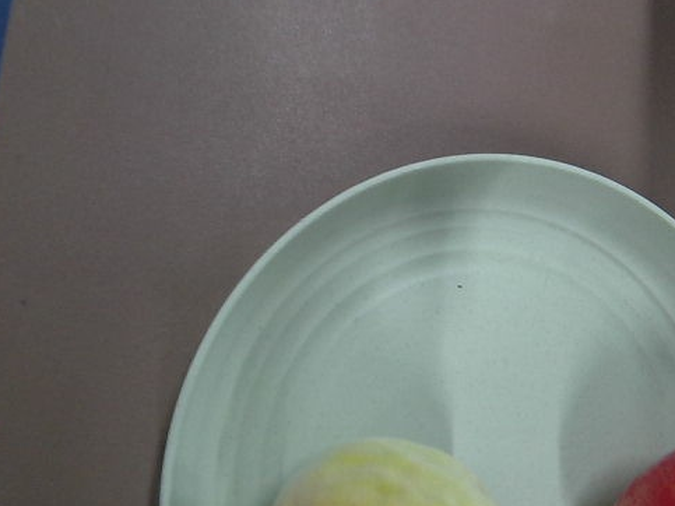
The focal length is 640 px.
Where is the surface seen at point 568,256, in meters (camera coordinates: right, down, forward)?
(0.095, 0.001, 0.265)

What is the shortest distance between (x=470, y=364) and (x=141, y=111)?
0.529 feet

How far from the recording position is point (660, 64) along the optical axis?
292 millimetres

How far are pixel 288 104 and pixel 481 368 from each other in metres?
0.131

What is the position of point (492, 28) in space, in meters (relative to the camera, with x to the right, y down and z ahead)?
(0.067, -0.097, 0.277)

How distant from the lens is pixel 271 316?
227 millimetres

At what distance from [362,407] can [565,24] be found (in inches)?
7.45

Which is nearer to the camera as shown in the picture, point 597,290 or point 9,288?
point 9,288

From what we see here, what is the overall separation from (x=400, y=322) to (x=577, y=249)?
0.265 feet

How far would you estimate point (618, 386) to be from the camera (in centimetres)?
26.8

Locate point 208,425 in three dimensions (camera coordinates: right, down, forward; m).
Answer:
(-0.042, 0.057, 0.214)

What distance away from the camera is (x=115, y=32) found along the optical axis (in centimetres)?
24.6

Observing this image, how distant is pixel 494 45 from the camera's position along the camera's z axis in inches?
10.90

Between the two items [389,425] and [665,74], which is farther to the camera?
[665,74]

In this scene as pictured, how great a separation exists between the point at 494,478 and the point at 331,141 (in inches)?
5.83

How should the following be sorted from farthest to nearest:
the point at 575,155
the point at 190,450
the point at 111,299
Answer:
1. the point at 575,155
2. the point at 111,299
3. the point at 190,450

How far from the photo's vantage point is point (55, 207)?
236 millimetres

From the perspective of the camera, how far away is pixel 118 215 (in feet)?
0.787

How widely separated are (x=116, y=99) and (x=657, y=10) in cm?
24.4

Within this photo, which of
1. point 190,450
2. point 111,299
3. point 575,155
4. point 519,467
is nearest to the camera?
point 190,450

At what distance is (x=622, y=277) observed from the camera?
0.872ft

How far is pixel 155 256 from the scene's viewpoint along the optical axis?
0.792ft

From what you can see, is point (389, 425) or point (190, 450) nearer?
point (190, 450)
